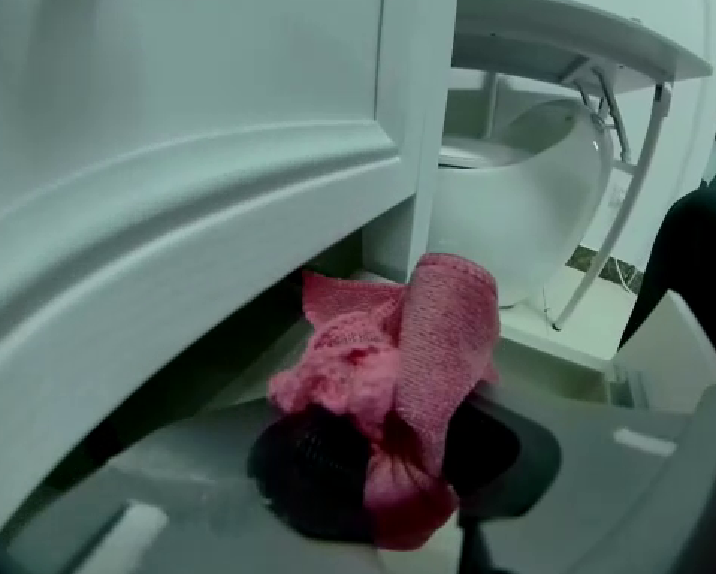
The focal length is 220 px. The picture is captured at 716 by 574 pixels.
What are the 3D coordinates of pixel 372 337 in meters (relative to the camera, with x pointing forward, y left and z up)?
(0.081, -0.005, -0.018)

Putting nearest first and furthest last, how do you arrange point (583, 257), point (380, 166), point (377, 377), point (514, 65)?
point (377, 377), point (380, 166), point (514, 65), point (583, 257)

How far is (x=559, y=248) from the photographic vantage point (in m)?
0.419

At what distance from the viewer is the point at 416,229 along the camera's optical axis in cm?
17.7

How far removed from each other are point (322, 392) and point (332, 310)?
0.048 metres

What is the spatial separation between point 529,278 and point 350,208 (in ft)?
2.011

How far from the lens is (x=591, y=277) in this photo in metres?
0.400

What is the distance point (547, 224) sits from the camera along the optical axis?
0.386 metres

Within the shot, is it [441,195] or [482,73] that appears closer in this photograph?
[441,195]

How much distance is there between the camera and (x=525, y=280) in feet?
1.662

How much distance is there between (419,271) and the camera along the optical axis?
83 mm

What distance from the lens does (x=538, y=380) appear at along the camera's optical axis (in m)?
0.142

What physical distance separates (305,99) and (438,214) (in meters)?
0.451

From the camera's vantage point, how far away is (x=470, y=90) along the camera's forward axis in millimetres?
643

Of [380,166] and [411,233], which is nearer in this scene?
[380,166]

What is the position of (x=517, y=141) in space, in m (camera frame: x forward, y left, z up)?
(0.443, -0.431, 0.394)

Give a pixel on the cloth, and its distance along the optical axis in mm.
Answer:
(401,363), 70 mm

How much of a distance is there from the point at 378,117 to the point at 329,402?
120 millimetres
